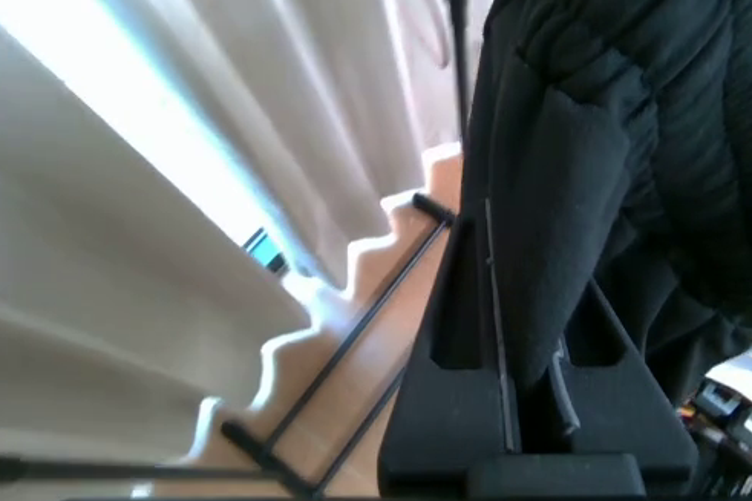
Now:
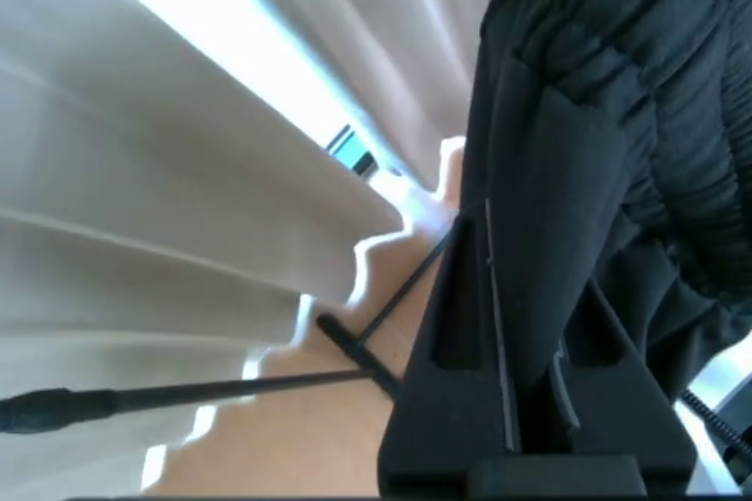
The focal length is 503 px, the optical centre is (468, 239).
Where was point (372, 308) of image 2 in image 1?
[280, 410]
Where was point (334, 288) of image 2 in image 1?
[240, 390]
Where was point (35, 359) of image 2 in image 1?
out of view
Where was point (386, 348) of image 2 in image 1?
[296, 451]
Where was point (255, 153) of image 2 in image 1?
[172, 244]
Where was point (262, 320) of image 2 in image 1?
[162, 424]
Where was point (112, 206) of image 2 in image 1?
[28, 287]
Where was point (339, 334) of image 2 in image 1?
[244, 440]
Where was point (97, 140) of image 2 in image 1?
[22, 224]
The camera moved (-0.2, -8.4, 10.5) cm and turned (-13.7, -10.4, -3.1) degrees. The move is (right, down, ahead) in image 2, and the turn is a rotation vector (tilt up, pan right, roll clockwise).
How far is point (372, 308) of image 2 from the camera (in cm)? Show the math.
Match in image 1: (280, 410)
Lens distortion: small
With the camera's turn undone = (280, 410) rotated by (13.7, 10.4, 3.1) degrees = (380, 272)
Parallax in y = 272 - 308 = -36 px
Pixels from centre = 272 - 239 = 33 px
Depth = (focal length × move down - pixels from centre × move ahead) / parallax = (503 × (-8.4) - 33 × 10.5) / (-36) = (-4225.2 - 346.5) / (-36) = -4571.7 / (-36) = 127.0 cm
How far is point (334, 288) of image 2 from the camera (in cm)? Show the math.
Match in image 1: (240, 390)
Lens distortion: small
With the camera's turn undone = (240, 390) rotated by (13.7, 10.4, 3.1) degrees = (345, 251)
Parallax in y = 251 - 288 = -37 px
Pixels from centre = 251 - 239 = 12 px
Depth = (focal length × move down - pixels from centre × move ahead) / parallax = (503 × (-8.4) - 12 × 10.5) / (-37) = (-4225.2 - 126) / (-37) = -4351.2 / (-37) = 117.6 cm
